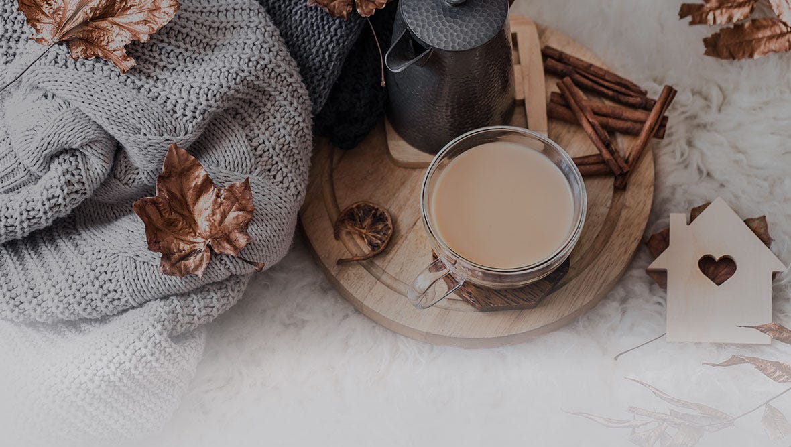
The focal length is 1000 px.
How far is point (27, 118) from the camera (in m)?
0.618
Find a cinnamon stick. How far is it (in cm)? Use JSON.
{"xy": [602, 120], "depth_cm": 71.1}
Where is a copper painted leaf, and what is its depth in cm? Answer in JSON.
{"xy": [194, 216], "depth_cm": 64.0}
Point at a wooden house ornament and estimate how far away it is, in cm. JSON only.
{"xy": [711, 298], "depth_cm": 69.4}
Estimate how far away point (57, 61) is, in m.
0.615
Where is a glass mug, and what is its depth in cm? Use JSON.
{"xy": [467, 267], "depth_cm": 63.5}
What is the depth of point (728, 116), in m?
0.741
